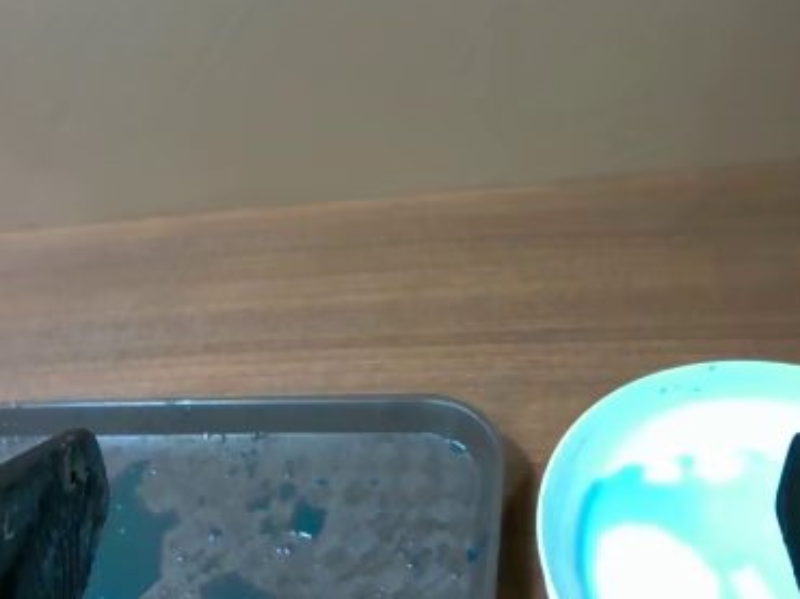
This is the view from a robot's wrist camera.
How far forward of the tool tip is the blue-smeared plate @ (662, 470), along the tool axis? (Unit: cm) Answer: About 15.8 centimetres
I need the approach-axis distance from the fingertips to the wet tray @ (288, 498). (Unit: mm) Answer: About 174 millimetres
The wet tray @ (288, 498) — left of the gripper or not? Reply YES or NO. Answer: YES
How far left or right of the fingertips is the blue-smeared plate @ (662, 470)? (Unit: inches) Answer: Right: 3.7 inches
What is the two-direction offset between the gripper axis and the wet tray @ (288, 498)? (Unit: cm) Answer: Left: 7.5 centimetres and down: 19.5 centimetres
